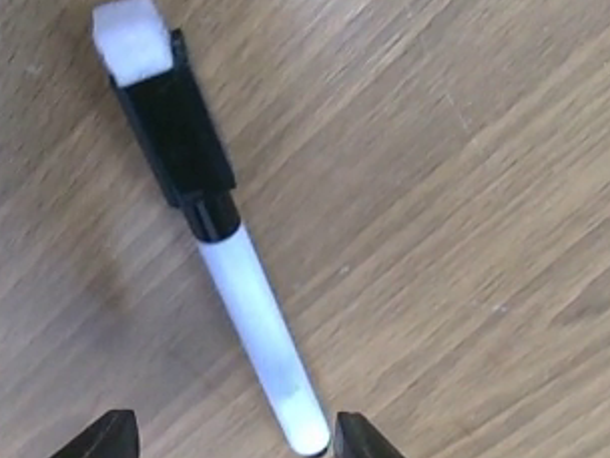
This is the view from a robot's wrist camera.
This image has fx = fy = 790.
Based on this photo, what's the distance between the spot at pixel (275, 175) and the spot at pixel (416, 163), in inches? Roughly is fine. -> 1
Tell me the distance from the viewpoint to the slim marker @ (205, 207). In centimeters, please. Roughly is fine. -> 13
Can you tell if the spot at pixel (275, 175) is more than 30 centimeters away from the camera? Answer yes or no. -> No.
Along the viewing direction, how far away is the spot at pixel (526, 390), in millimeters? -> 195
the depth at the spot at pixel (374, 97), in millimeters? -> 138
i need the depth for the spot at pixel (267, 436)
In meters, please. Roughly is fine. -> 0.19
